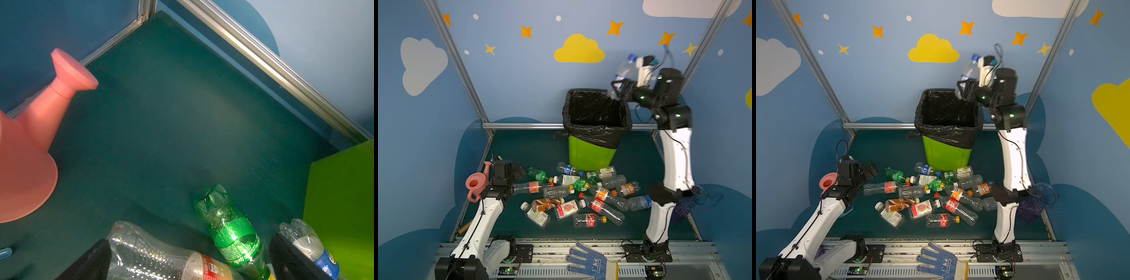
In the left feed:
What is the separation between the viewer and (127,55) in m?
0.34

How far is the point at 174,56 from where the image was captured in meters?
0.38

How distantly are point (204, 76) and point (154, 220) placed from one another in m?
0.32

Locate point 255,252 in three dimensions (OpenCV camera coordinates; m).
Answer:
(0.096, 0.148, 0.209)

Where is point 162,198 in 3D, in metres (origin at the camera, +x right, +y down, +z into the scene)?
(-0.039, 0.090, 0.249)

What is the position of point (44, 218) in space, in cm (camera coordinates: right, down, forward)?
(-17.9, 9.3, 19.1)

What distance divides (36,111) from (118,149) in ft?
0.38

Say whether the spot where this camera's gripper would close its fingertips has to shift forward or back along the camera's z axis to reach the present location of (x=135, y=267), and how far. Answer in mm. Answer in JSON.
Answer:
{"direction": "forward", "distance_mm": 85}

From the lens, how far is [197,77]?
38.4cm

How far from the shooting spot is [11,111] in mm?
247

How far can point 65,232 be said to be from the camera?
0.19 m

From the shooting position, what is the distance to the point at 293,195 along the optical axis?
35.0 centimetres

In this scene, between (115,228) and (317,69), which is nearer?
(115,228)

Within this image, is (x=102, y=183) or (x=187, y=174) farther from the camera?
(x=187, y=174)

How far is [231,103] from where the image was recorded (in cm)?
39.2

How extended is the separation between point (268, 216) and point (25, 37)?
48.2cm

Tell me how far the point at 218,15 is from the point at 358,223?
1.459 ft

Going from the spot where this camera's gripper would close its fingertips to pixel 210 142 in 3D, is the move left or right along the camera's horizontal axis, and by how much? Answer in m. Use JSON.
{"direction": "right", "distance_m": 0.048}

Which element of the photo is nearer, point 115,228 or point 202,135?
point 115,228

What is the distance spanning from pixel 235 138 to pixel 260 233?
0.602ft

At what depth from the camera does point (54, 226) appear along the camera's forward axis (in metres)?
0.19

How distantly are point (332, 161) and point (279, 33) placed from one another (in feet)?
0.98

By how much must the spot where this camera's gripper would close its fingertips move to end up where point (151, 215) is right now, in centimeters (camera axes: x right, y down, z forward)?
(-5.4, 5.1, 14.4)

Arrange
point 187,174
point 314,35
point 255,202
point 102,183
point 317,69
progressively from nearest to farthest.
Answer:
point 102,183
point 187,174
point 255,202
point 314,35
point 317,69

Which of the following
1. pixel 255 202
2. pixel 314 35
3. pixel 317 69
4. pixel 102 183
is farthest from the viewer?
pixel 317 69

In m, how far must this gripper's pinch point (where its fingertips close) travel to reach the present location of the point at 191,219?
0.17

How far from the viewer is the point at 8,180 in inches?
5.31
